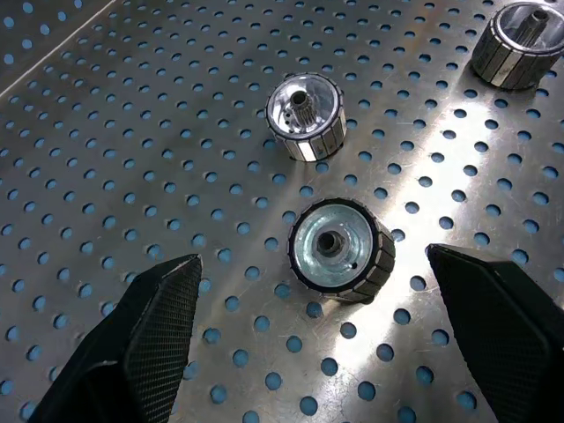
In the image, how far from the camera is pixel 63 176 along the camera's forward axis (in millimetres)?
211

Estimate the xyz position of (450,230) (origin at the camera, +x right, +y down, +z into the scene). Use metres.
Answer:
(0.076, 0.008, 0.156)

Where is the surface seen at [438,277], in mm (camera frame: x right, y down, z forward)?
(46, 19, 101)

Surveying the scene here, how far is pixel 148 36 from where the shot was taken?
0.256 meters

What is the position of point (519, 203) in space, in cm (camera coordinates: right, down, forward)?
(10.9, -0.4, 15.8)

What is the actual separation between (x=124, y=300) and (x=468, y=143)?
0.174 metres

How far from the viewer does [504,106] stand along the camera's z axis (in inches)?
7.34

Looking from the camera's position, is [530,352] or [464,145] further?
[464,145]

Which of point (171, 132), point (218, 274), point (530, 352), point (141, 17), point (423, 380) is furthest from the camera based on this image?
point (141, 17)

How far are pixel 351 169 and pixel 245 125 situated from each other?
70 mm

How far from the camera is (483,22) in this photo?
209 mm

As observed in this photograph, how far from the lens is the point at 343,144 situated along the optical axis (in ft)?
0.614

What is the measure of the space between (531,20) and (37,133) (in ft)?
0.984

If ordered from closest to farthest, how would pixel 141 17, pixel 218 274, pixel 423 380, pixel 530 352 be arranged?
pixel 530 352, pixel 423 380, pixel 218 274, pixel 141 17

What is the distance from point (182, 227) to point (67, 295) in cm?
6.9

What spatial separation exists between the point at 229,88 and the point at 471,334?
19.4 centimetres

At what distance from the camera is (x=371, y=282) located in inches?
5.60

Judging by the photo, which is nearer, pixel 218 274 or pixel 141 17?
pixel 218 274

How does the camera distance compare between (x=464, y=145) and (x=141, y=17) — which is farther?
(x=141, y=17)

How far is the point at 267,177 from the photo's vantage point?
187mm

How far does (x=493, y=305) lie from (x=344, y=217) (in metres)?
0.081

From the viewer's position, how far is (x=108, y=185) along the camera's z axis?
0.676 ft

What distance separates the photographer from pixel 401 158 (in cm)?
17.8
